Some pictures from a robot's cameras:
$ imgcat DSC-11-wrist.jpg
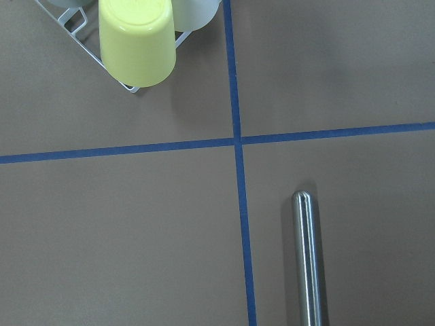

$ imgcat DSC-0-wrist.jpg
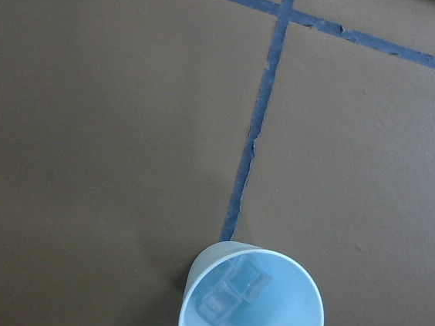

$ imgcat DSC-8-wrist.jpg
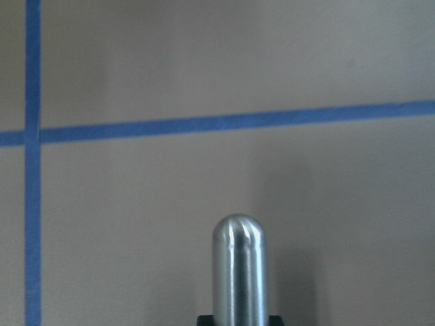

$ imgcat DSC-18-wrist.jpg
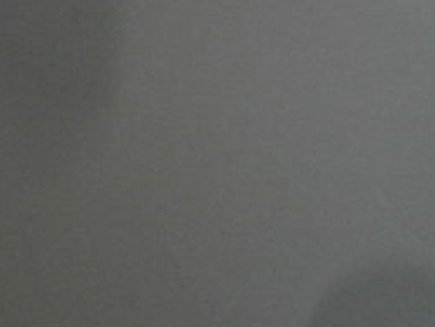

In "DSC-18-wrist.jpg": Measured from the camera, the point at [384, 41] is 35 cm away.
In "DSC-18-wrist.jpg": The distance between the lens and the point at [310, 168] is 35 cm.
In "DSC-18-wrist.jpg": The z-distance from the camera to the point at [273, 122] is 34 cm.
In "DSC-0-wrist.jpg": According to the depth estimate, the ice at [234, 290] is 26 cm from the camera.
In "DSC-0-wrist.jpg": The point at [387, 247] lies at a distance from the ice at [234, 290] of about 13 cm.
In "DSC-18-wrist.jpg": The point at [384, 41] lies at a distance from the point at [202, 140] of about 9 cm.
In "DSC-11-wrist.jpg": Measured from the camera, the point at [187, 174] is 40 cm away.
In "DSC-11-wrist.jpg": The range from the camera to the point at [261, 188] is 40 cm.
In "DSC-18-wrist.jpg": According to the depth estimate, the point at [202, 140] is 34 cm from the camera.
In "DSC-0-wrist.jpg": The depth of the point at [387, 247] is 28 cm.
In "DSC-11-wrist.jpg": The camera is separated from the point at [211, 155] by 40 cm.
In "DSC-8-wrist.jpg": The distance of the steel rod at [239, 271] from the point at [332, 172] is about 9 cm.
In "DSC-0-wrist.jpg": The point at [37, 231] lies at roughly 25 cm from the camera.
